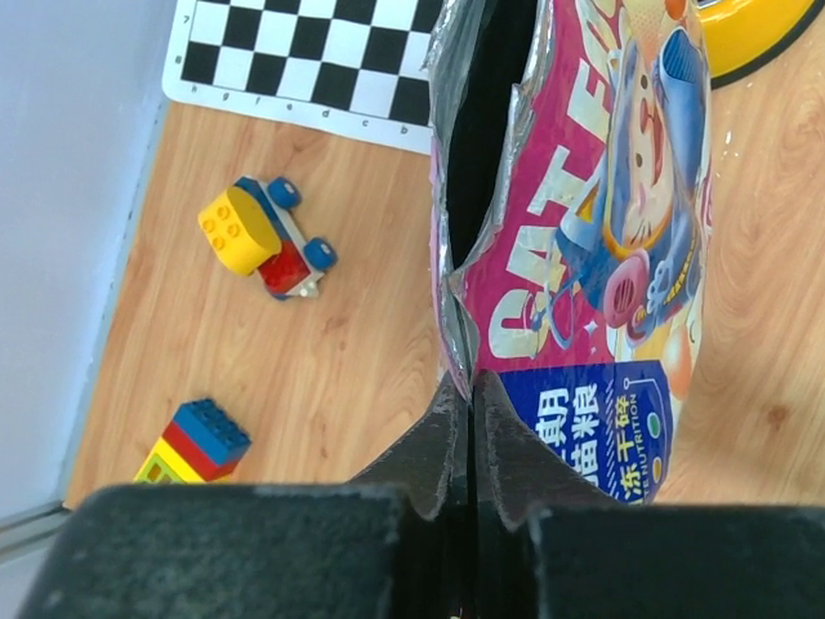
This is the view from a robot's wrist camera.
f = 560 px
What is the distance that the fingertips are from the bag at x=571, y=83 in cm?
8.1 cm
